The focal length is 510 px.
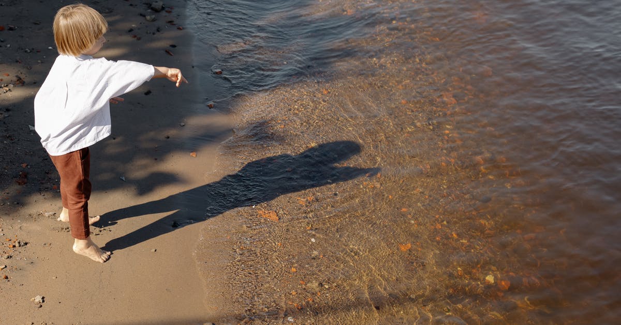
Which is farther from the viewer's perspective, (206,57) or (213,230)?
(206,57)

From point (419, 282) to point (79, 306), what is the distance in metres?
2.49

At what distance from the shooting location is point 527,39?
7246 mm

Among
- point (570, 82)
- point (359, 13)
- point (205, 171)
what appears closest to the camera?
point (205, 171)

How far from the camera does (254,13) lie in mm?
8055

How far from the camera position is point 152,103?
17.9ft

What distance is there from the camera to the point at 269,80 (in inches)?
254

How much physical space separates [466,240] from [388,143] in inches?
57.0

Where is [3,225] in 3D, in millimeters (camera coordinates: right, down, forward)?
(-2361, 482, 3932)

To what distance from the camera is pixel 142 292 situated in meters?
3.64

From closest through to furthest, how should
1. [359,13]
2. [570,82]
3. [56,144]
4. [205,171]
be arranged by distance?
1. [56,144]
2. [205,171]
3. [570,82]
4. [359,13]

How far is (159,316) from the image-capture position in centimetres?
352

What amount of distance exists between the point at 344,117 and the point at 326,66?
1267 millimetres

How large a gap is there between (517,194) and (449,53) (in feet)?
8.91

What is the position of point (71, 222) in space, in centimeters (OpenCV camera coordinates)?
(-169, 42, 361)

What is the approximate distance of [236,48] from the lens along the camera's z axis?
7.04m

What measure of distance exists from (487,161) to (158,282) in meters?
3.44

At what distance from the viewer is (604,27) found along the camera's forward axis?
732cm

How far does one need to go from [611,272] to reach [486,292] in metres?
1.19

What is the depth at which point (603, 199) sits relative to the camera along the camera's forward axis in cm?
495

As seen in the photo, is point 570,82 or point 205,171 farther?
point 570,82

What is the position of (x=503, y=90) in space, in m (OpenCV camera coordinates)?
(2.38, -0.88, 6.31)
